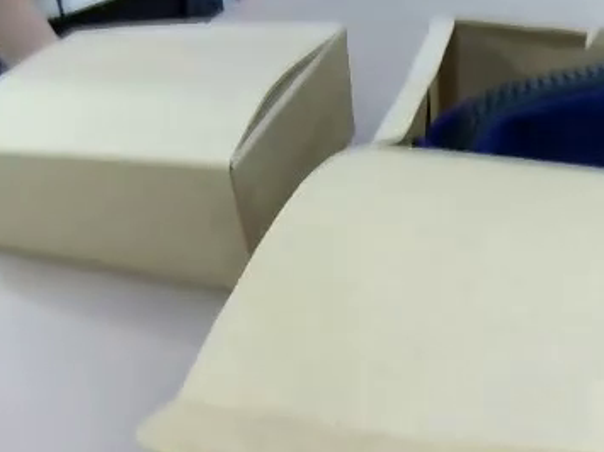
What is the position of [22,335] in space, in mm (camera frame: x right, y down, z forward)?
(-170, 64, 345)

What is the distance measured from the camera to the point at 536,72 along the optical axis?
40.3cm

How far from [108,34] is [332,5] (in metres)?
0.32

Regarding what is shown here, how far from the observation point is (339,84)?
0.41 meters

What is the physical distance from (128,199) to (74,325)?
8.6 centimetres

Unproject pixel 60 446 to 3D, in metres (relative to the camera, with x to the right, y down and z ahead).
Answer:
(-0.124, 0.108, 0.282)

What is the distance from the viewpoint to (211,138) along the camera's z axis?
30.6cm

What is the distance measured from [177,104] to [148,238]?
0.08m

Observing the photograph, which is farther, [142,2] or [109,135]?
[142,2]

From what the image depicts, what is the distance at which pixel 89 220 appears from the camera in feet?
1.14

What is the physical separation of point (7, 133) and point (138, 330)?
147 millimetres

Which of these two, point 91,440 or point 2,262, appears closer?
point 91,440

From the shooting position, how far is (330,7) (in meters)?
0.68

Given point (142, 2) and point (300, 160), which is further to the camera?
point (142, 2)

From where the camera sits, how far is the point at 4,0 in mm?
572

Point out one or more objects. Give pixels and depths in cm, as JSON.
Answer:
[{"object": "navy pouch", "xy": [596, 124], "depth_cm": 30.3}]

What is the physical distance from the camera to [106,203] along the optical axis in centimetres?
33.3

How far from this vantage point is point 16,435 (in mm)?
289
